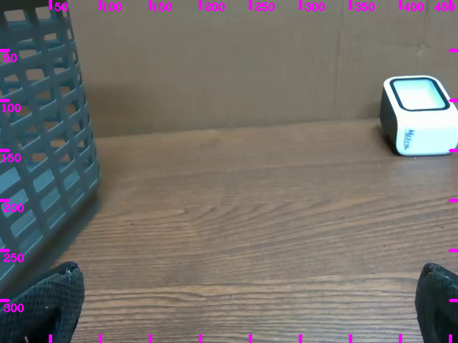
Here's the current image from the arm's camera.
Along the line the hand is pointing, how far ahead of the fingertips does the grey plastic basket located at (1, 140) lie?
Approximately 6.3 in.
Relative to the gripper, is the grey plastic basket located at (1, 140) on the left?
Yes.
